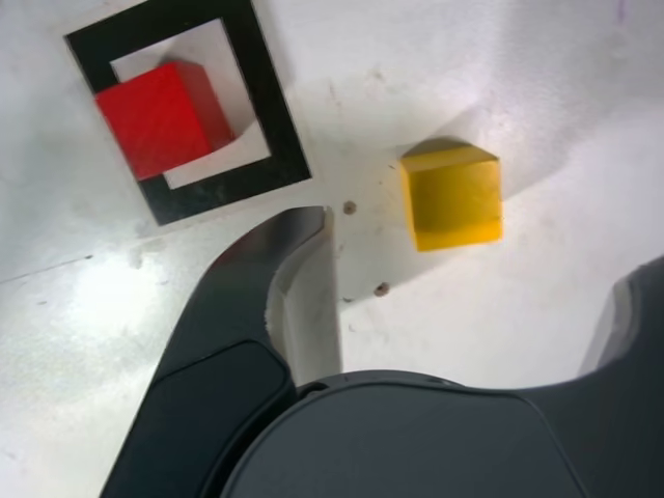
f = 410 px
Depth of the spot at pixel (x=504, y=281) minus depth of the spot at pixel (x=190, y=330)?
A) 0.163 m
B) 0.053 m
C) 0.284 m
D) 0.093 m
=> A) 0.163 m
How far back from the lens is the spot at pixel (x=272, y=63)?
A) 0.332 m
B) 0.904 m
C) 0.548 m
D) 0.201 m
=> D) 0.201 m
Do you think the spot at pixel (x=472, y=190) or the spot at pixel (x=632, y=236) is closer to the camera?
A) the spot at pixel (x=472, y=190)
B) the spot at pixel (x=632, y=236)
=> A) the spot at pixel (x=472, y=190)
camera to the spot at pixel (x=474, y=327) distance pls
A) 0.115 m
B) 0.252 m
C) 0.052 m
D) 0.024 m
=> B) 0.252 m
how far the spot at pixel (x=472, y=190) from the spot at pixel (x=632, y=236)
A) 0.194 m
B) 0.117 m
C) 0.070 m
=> B) 0.117 m
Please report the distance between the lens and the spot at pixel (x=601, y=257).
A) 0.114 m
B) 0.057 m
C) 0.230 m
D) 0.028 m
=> C) 0.230 m
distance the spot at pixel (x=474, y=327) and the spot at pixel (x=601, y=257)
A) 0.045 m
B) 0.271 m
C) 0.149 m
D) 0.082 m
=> D) 0.082 m
